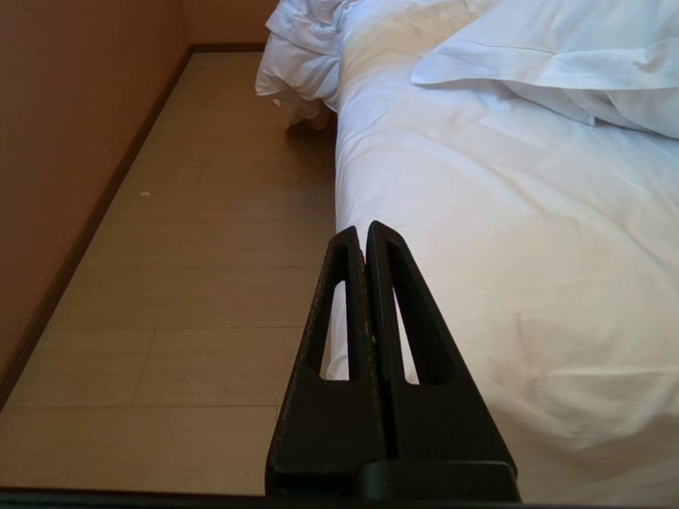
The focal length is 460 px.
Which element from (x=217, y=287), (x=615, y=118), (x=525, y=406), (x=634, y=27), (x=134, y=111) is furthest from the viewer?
(x=134, y=111)

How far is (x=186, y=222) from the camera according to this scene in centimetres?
137.0

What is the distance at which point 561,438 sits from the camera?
376mm

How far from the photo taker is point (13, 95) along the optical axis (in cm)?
100.9

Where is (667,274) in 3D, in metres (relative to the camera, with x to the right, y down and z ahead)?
(0.277, 0.017, 0.393)

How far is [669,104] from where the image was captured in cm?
45.8

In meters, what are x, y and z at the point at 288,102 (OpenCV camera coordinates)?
(-0.163, -0.479, 1.441)

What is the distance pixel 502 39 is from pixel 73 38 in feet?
4.053

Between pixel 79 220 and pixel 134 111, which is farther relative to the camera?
pixel 134 111

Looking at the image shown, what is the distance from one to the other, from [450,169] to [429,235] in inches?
4.32

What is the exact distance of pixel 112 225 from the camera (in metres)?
1.359

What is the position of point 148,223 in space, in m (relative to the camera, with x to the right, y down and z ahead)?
(-0.587, -0.096, 1.370)

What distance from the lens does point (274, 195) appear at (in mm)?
1458

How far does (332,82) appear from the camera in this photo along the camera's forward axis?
1.182 meters

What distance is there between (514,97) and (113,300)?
1.028 m

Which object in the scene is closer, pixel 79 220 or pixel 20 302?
pixel 20 302

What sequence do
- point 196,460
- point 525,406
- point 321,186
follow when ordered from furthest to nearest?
point 321,186
point 196,460
point 525,406

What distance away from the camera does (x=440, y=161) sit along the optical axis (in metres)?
0.523

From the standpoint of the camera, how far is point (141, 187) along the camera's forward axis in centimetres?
149.3

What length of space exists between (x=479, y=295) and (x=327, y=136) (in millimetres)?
1425

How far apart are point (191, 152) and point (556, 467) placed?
1.550 m

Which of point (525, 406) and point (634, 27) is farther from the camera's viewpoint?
point (634, 27)

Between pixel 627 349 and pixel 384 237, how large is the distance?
0.323 metres
